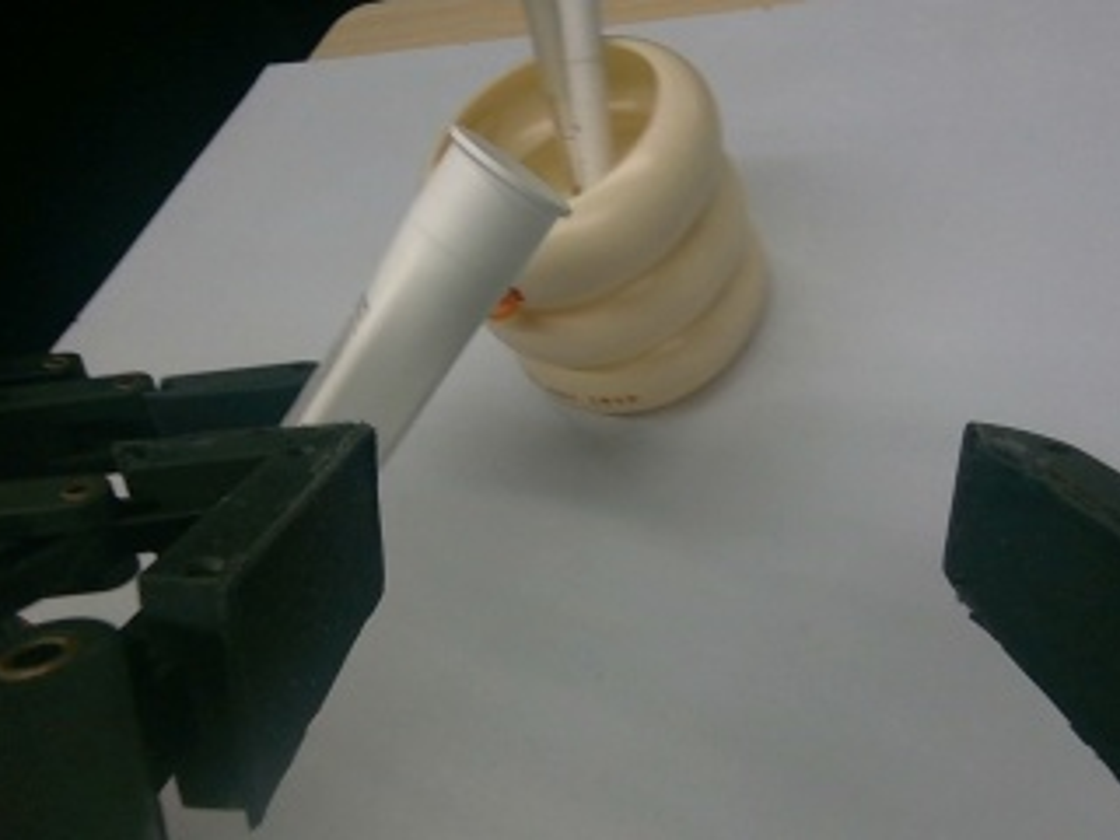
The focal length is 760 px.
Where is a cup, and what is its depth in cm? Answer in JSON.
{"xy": [642, 264], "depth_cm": 22.2}
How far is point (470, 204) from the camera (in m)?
0.132
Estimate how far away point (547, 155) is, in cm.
28.3
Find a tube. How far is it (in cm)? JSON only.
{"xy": [432, 299], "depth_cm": 13.9}
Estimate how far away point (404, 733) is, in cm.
25.9
